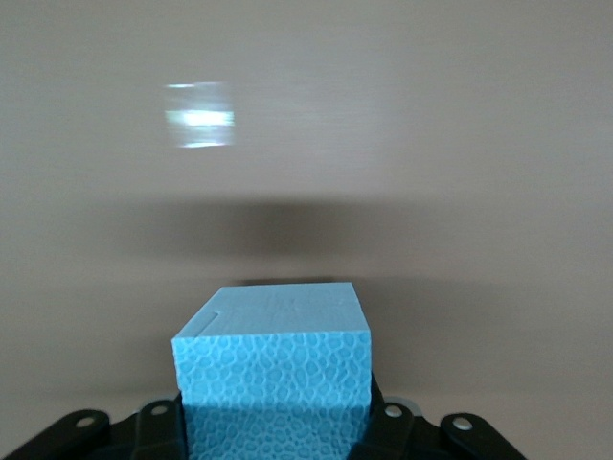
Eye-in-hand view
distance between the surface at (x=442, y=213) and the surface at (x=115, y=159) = 16 cm
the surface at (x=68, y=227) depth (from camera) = 18 cm
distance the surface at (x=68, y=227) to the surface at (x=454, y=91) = 20 cm
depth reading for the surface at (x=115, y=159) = 18 cm
